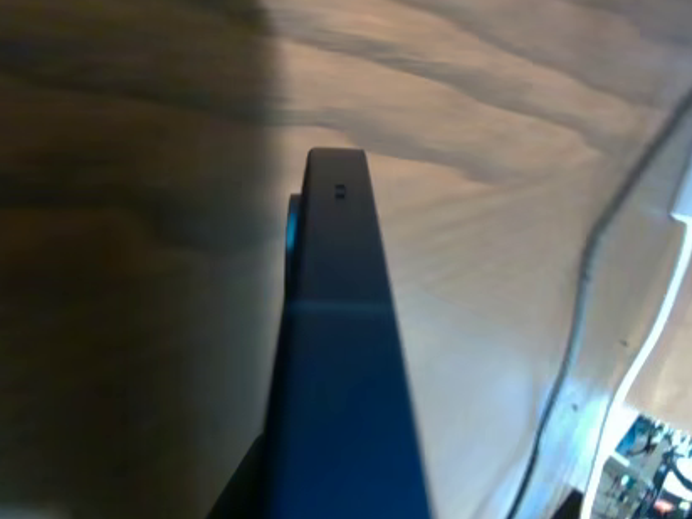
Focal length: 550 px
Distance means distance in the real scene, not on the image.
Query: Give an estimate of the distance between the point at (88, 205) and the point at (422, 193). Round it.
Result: It comes to 0.08 m.
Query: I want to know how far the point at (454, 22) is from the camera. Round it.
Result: About 0.12 m.
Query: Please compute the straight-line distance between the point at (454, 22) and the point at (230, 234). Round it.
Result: That's roughly 0.07 m.
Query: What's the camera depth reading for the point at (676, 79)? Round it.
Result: It's 0.28 m away.
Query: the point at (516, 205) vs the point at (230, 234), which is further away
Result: Probably the point at (516, 205).
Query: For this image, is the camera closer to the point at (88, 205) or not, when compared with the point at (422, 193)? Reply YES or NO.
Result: YES
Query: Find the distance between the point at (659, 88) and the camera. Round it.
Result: It's 0.26 m away.
